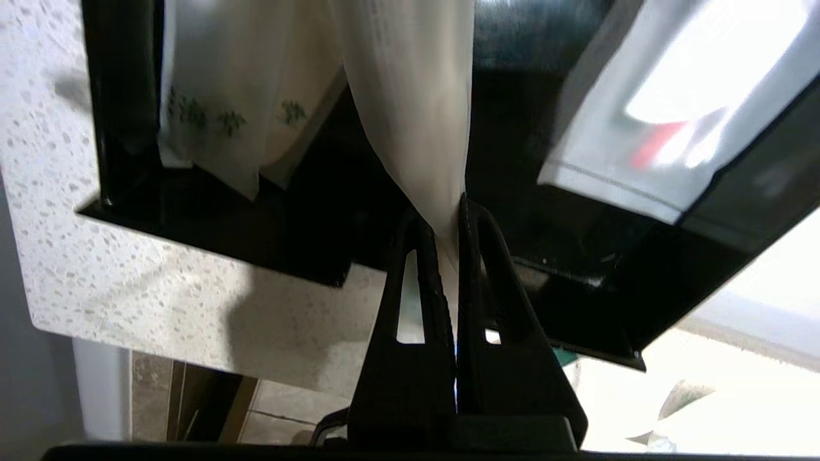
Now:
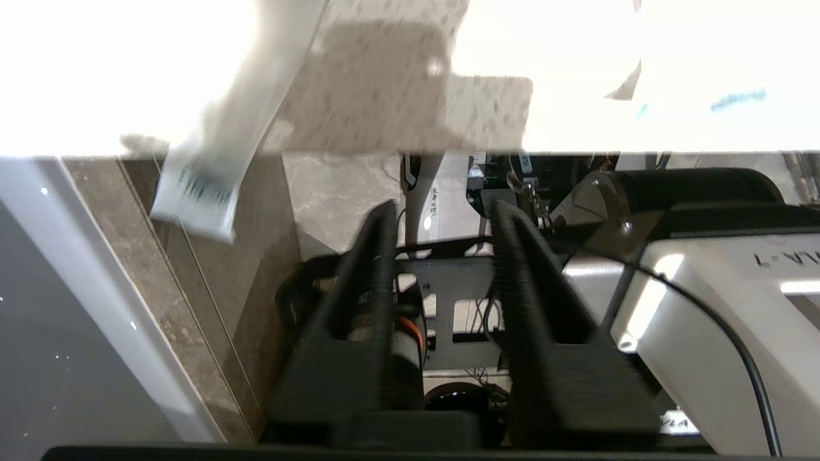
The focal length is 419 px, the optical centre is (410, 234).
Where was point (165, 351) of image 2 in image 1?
[123, 388]
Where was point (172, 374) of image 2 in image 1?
[118, 409]
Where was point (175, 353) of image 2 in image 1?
[130, 390]
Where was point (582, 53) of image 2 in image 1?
[618, 419]
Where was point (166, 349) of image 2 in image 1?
[126, 387]
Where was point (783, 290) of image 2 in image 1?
out of view
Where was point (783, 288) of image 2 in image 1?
out of view
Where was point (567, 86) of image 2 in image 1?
[603, 428]
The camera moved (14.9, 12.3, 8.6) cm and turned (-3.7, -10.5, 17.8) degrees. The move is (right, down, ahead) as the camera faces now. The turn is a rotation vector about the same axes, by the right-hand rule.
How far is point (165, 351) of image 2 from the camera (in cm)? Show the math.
Same point in image 1: (123, 388)
Lens distortion: small
Corrected for the turn = (123, 388) rotated by (3.7, 10.5, -17.8) degrees = (277, 406)
Disparity in x = 277 - 165 = 112 px
Pixels from centre = 277 - 410 = -133 px
Depth = (focal length × move right - pixels from centre × move ahead) / disparity = (419 × 14.9 - (-133) × 8.6) / 112 = (6243.1 - (-1143.8)) / 112 = 7386.9 / 112 = 66.0 cm
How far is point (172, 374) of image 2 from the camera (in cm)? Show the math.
Same point in image 1: (118, 409)
Lens distortion: small
Corrected for the turn = (118, 409) rotated by (3.7, 10.5, -17.8) degrees = (279, 425)
Disparity in x = 279 - 172 = 107 px
Pixels from centre = 279 - 410 = -131 px
Depth = (focal length × move right - pixels from centre × move ahead) / disparity = (419 × 14.9 - (-131) × 8.6) / 107 = (6243.1 - (-1126.6)) / 107 = 7369.7 / 107 = 68.9 cm
